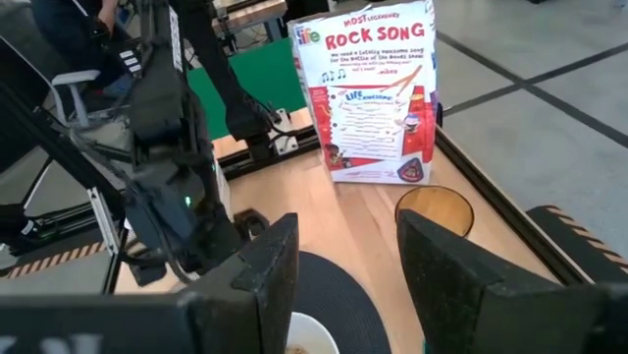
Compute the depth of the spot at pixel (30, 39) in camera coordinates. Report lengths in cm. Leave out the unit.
186.0
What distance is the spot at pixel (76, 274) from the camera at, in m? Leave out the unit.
0.669
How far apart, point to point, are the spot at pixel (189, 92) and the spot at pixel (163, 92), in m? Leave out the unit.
0.027
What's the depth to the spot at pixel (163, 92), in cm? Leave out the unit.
34.3
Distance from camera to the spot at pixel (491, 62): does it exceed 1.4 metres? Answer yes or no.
Yes.
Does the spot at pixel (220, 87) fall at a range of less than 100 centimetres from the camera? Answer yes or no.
Yes.
